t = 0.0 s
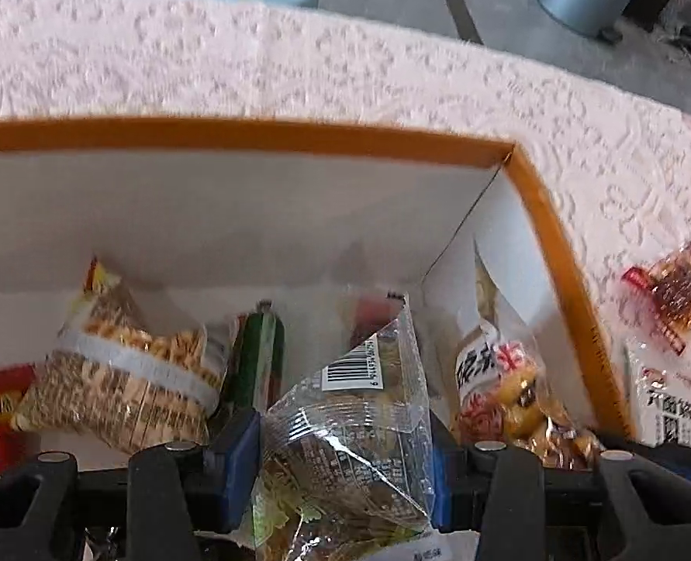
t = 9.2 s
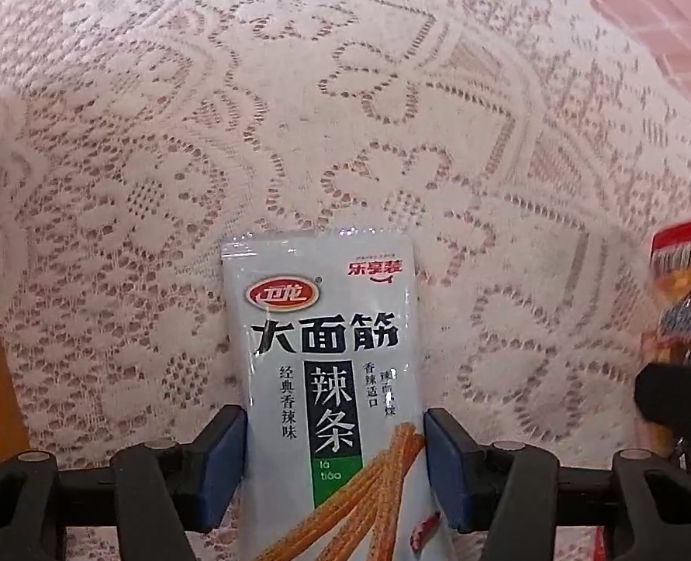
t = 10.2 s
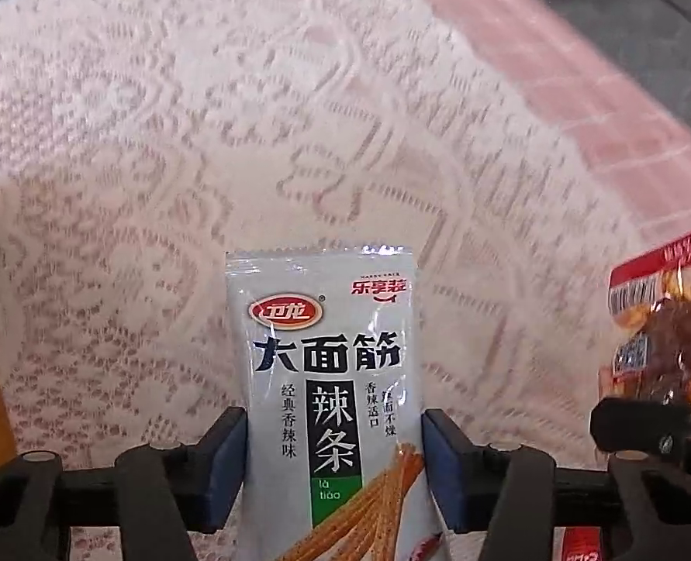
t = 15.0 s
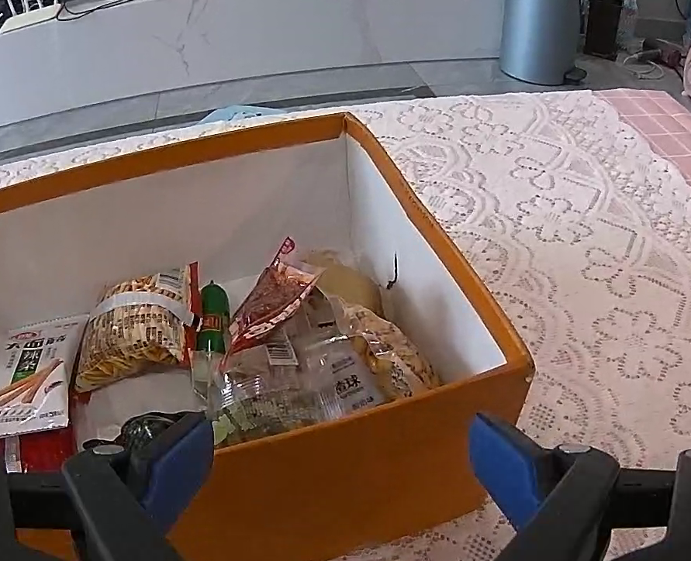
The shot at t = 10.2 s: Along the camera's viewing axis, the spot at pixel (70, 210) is 25.9cm out.
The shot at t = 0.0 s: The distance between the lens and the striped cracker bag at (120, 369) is 19.3cm.
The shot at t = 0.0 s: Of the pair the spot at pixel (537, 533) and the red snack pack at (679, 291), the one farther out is the red snack pack at (679, 291).
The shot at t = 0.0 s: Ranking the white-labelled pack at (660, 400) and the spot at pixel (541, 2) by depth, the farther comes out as the spot at pixel (541, 2).
